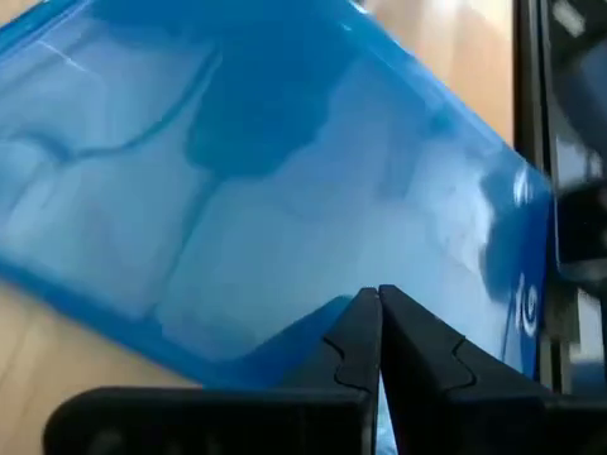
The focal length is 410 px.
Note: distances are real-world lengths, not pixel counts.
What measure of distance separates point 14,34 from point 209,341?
0.084 metres

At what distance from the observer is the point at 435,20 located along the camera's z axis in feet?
0.634

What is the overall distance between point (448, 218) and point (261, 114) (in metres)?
0.080

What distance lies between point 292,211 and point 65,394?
0.228 ft

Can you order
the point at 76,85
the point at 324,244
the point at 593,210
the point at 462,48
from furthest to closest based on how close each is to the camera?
the point at 462,48 → the point at 593,210 → the point at 324,244 → the point at 76,85

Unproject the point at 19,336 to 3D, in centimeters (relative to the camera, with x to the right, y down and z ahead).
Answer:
(-5.4, 2.1, 8.1)

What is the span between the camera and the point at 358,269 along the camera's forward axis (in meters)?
0.127

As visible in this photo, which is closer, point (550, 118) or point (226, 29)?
point (226, 29)

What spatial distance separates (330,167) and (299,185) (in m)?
0.014

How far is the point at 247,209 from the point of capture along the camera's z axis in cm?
11.4

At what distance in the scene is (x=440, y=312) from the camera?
13.8cm

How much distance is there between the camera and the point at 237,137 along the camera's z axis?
11.9 centimetres

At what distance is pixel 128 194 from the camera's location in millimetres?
99

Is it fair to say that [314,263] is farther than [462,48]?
No

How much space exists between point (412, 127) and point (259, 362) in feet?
0.347

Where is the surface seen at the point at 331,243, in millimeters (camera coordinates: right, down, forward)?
(9, 5, 125)

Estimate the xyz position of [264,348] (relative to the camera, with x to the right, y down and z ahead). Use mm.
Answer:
(-10, 31, 106)

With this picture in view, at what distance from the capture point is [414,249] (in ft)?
0.459

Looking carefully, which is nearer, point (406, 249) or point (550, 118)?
point (406, 249)

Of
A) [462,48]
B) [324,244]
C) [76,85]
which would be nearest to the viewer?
[76,85]

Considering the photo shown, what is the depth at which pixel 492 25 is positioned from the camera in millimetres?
224

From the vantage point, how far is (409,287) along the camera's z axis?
0.442ft

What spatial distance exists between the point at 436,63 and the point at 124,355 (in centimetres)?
16.8
